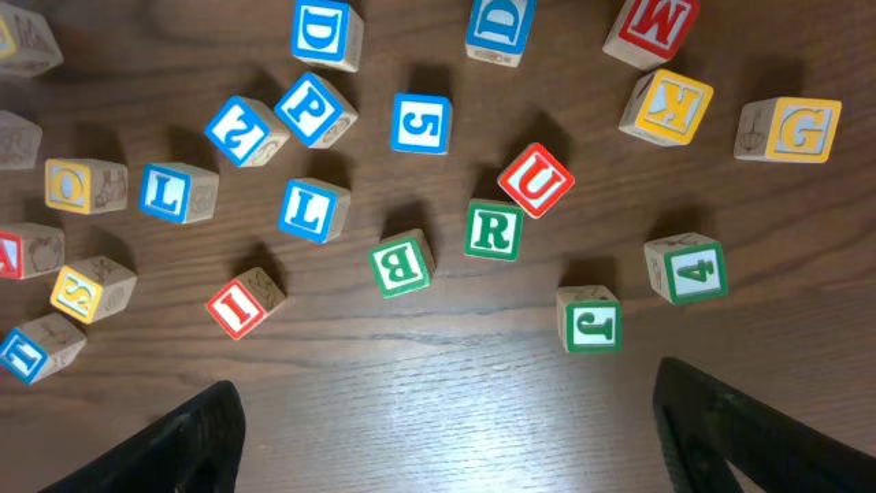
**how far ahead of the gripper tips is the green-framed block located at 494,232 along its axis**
I'd say 15.4 centimetres.

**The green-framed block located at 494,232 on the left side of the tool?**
no

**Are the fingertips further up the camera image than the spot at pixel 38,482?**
Yes.

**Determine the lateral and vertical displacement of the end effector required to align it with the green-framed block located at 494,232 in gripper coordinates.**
Go 3.3 centimetres right and 2.5 centimetres down.

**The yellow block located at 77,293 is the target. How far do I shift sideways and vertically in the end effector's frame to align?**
Move 22.9 centimetres left and 7.5 centimetres down.

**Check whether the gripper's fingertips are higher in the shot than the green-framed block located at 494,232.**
No.

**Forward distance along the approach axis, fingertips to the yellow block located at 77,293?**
Looks like 17.0 centimetres.

